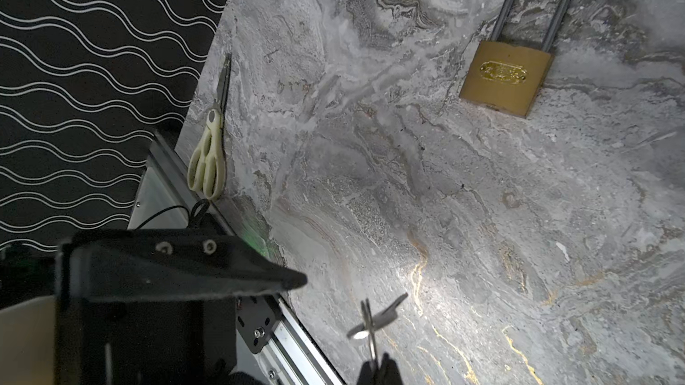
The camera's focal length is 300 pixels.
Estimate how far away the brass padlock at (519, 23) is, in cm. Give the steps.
Real size ≈ 4.7 cm
Edge pixels: (498, 15), (553, 38)
Apparent size = √((553 - 498)² + (38 - 15)²) = 60 px
Depth = focal length × real size / apparent size = 300 × 4.7 / 60 = 23.5 cm
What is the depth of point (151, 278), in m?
0.115
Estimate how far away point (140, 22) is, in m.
0.438
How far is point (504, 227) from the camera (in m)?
0.250
